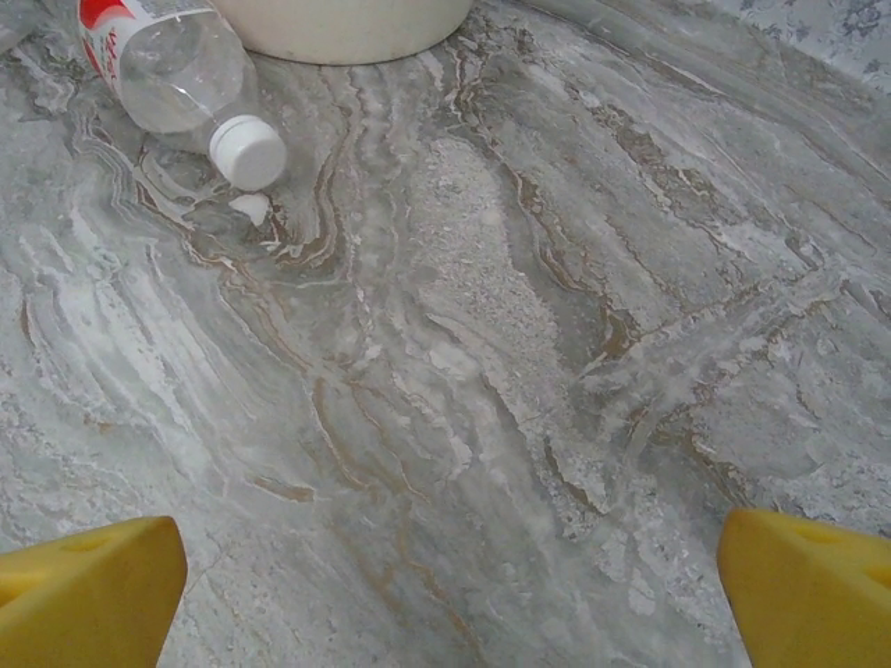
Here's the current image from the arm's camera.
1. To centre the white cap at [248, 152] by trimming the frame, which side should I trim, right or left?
Right.
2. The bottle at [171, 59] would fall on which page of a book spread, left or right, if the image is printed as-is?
Left.
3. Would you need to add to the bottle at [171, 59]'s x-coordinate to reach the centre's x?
Yes.
